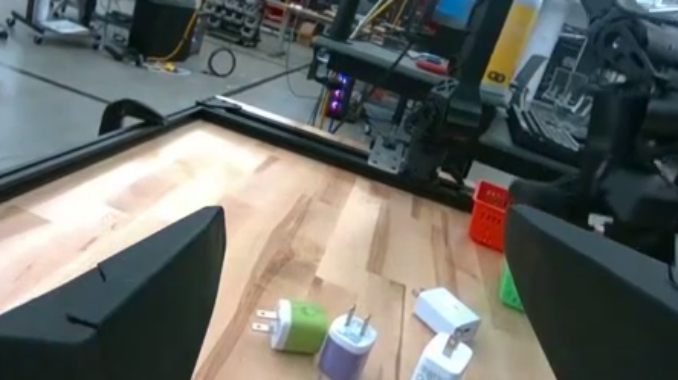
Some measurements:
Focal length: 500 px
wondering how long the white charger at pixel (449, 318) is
5.6 centimeters
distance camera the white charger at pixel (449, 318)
41.8 centimeters
